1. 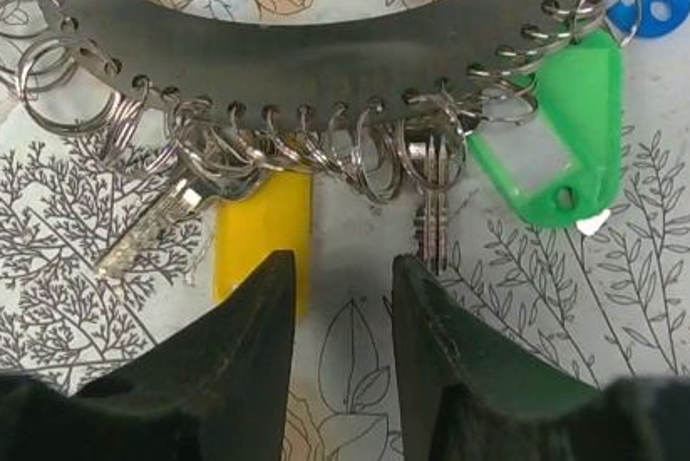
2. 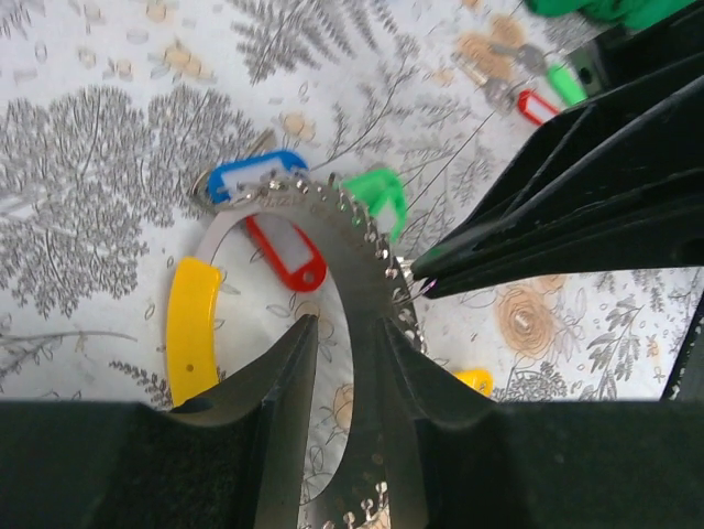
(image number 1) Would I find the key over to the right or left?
left
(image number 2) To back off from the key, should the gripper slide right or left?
left
